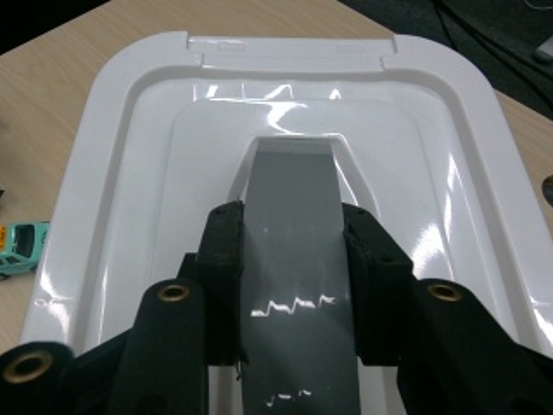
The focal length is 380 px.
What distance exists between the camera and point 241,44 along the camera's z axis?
175mm

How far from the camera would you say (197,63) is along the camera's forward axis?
0.168m

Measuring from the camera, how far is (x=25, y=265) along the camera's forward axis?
27.0 cm

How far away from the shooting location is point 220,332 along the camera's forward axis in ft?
0.255

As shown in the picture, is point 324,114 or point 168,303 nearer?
point 168,303

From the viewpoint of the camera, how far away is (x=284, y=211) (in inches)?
3.74

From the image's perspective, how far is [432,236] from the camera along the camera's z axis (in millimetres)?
139

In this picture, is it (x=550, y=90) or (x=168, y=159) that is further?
(x=550, y=90)

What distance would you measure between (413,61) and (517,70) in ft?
5.315

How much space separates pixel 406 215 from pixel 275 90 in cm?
7.9

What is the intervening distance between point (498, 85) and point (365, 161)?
1550mm

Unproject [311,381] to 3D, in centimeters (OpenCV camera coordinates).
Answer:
(0.7, 3.5, 7.6)

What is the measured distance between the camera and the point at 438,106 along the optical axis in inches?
6.91

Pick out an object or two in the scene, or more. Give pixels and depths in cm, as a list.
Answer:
- white lid (139,173): 14.7 cm
- grey handle (294,215): 9.4 cm

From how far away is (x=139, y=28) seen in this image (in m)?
0.444

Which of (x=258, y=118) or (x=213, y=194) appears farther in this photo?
(x=258, y=118)

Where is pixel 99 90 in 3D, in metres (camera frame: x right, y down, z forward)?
(-0.078, -0.051, 0.160)

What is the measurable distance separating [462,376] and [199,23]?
1.613ft
